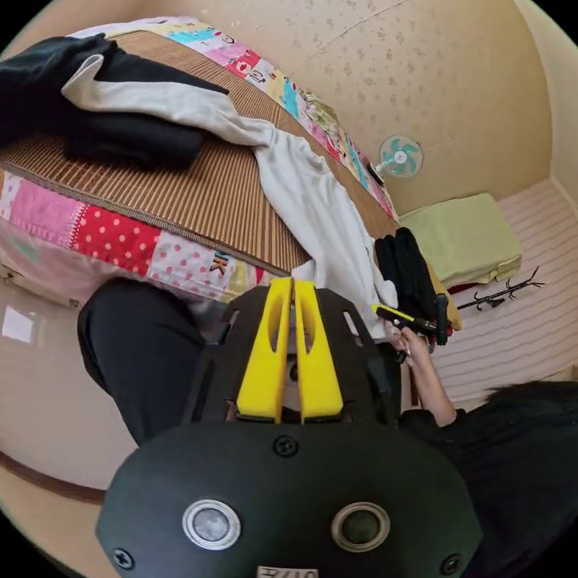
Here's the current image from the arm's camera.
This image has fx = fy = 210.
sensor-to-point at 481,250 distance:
5.8 feet
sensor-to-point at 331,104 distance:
4.4 feet
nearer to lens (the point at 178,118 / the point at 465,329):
the point at 178,118
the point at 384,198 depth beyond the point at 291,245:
3.7 feet
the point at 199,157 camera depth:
1.1 feet
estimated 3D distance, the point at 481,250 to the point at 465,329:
3.4 feet
